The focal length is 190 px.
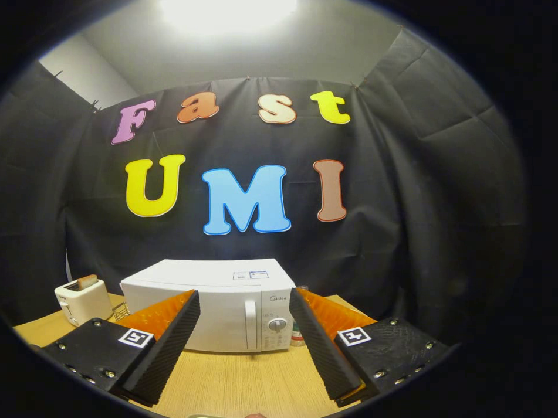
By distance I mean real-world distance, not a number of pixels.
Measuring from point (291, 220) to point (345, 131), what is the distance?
57.7 cm

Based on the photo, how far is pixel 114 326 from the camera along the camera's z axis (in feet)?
0.165

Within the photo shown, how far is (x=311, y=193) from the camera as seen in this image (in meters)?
0.770

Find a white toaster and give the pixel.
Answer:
[81,301]

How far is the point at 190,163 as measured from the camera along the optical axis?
73.7 cm

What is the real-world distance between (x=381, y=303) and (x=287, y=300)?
0.654 m

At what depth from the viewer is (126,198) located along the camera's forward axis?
66.3 cm

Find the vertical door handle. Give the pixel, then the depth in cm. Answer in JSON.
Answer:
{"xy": [250, 324], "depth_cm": 32.4}

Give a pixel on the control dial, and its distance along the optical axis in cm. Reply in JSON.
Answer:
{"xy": [277, 324], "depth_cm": 33.7}

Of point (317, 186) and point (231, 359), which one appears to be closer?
point (231, 359)

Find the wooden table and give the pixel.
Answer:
(230, 384)

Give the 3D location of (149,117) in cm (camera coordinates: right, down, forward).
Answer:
(-65.9, -58.3, 74.5)

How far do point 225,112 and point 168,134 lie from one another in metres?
0.303

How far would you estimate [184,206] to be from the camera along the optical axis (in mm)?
707

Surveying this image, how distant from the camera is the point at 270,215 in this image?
29.04 inches

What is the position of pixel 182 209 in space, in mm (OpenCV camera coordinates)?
(-387, -2, 704)

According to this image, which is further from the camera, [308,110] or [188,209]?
[308,110]

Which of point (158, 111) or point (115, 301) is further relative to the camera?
point (158, 111)

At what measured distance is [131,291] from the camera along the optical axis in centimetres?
28.7

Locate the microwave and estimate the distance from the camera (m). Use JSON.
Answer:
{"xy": [212, 308], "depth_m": 0.316}

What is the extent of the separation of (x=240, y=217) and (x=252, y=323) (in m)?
0.474

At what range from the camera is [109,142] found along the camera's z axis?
0.679m
